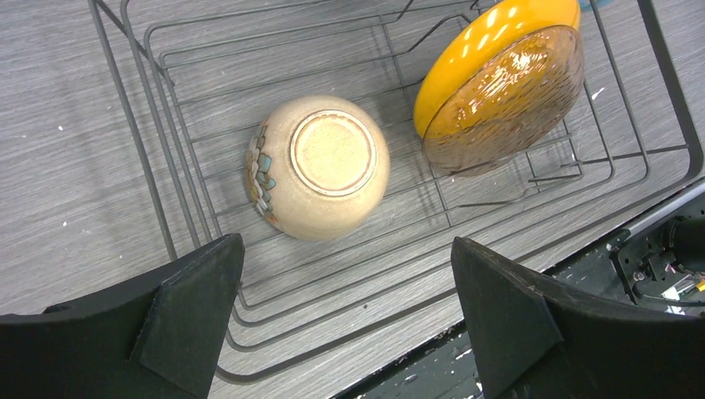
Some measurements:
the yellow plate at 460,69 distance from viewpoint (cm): 25.0
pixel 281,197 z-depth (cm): 23.8
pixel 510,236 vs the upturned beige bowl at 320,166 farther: pixel 510,236
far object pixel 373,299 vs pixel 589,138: pixel 589,138
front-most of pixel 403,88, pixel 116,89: pixel 116,89
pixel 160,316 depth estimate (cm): 8.6
